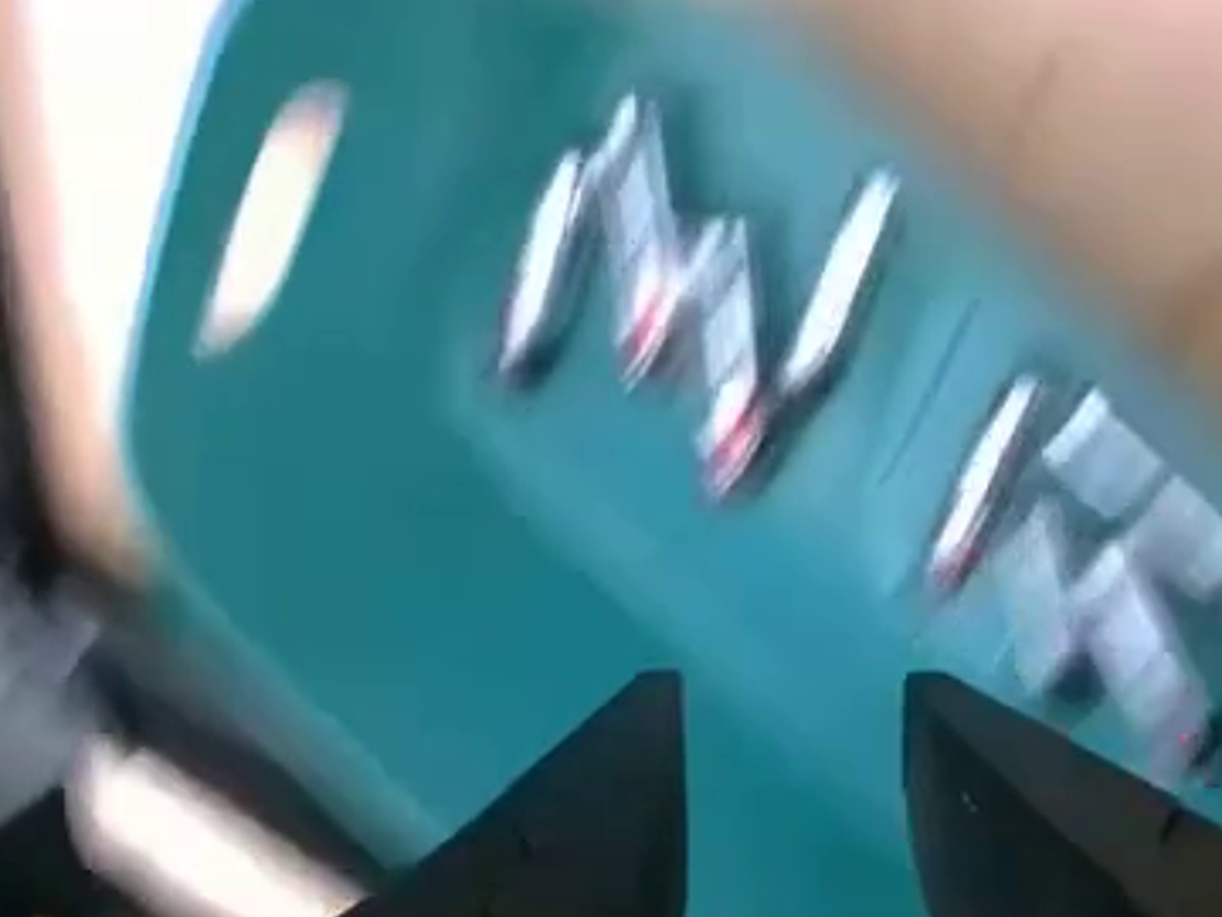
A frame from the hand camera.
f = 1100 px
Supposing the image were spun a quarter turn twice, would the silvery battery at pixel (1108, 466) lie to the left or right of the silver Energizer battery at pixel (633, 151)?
left
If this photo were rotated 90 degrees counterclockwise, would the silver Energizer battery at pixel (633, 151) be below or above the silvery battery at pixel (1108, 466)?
below
